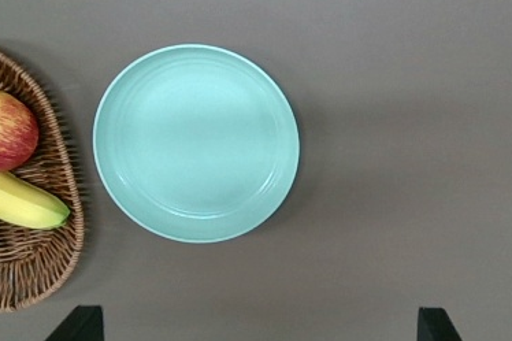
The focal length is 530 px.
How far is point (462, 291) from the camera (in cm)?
56.9
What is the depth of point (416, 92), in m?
0.52
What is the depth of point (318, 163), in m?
0.54
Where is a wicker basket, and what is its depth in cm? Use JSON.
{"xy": [32, 263], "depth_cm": 55.1}
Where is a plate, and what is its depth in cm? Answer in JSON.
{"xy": [196, 129], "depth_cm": 52.9}
